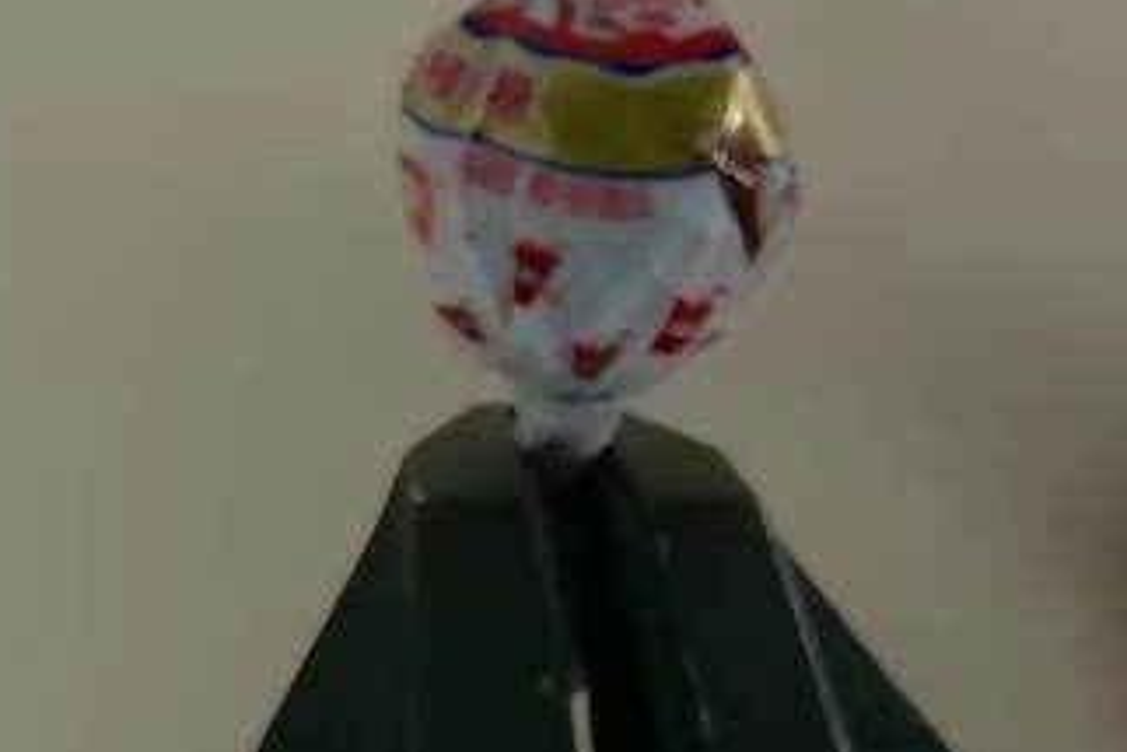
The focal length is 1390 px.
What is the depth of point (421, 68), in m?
0.093
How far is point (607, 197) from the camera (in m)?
0.082
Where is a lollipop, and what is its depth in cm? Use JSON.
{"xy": [589, 208], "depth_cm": 8.3}
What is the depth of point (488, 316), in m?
0.087
